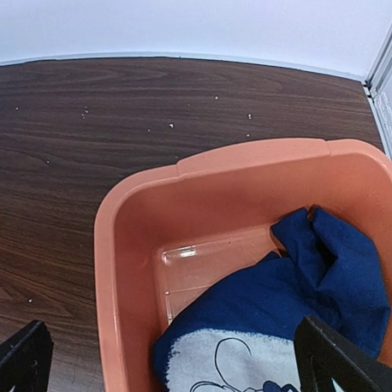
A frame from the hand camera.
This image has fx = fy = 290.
> Along the approach axis only, how far from the fingertips to the orange tub seen at [127, 264]?
approximately 118 mm
> Where along the depth axis is the clothing seen at [294, 294], counting from the camera?
approximately 242 mm
> Estimate how far the orange tub seen at [127, 264] sits to the left or right of the gripper tips.
left 36 mm
> Tell me whether the clothing seen at [294, 294] is left or right of the end effector.
right
